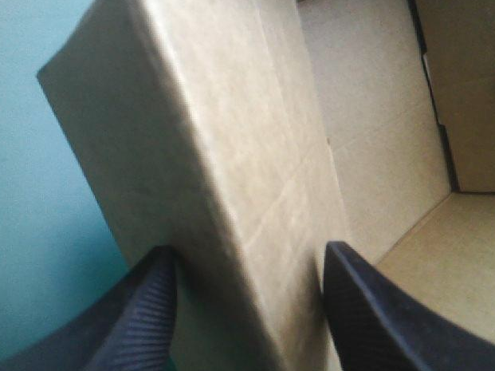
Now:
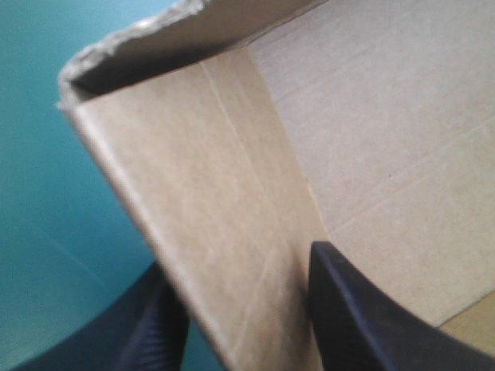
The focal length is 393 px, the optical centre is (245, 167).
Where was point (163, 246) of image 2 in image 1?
moved
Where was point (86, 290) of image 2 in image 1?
out of view
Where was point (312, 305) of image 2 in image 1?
on the gripper
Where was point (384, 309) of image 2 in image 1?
on the gripper
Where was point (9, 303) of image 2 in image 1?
out of view
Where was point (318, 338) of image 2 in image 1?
on the gripper
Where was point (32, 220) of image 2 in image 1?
out of view
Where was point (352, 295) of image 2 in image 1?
on the gripper
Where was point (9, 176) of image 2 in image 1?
out of view
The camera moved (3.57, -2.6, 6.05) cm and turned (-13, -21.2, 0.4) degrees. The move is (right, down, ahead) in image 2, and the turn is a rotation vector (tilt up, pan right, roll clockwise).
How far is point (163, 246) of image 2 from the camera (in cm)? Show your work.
In image 1: it moved, so can't triangulate
Estimated depth ≈ 7.5 cm
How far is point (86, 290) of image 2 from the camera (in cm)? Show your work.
In image 1: out of view, so can't triangulate
Estimated depth ≈ 27.2 cm
